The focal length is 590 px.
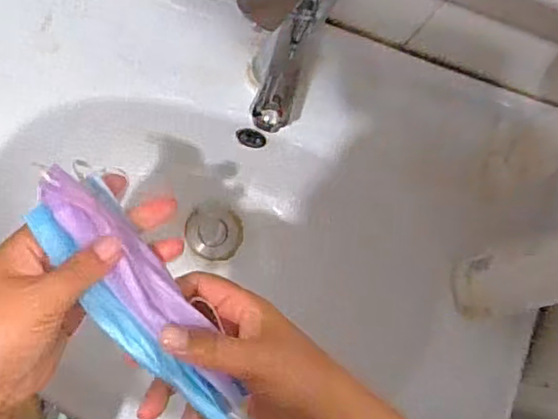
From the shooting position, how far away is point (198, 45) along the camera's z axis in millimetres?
607

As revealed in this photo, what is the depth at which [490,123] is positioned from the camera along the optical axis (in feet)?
2.08

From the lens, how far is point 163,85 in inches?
23.95

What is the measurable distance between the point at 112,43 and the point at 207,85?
0.347 feet

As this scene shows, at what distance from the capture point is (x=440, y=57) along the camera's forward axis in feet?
1.96

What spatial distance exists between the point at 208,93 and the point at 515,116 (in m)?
0.30

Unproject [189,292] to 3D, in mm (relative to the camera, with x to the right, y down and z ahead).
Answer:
(-59, 54, 377)

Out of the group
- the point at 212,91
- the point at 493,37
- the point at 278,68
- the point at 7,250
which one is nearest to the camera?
the point at 7,250

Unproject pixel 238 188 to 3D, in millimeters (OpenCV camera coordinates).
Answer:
(-50, -23, 682)

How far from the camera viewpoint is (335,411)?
1.151 feet

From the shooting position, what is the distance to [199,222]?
0.68 metres

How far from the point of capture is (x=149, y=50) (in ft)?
1.95

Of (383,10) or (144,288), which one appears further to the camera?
(383,10)

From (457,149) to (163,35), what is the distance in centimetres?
31.8

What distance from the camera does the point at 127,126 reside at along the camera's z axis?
0.61 m

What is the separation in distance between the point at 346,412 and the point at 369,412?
14 millimetres

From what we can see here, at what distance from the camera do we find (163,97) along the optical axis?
2.014 feet

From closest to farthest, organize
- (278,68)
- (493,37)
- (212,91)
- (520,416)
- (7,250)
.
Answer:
(7,250) → (278,68) → (493,37) → (212,91) → (520,416)

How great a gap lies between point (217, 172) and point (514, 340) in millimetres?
340

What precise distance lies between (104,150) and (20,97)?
98 millimetres

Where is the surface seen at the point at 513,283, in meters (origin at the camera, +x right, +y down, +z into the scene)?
(0.182, 0.061, 0.507)

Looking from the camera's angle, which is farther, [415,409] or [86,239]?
[415,409]

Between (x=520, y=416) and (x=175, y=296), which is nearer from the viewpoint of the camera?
(x=175, y=296)
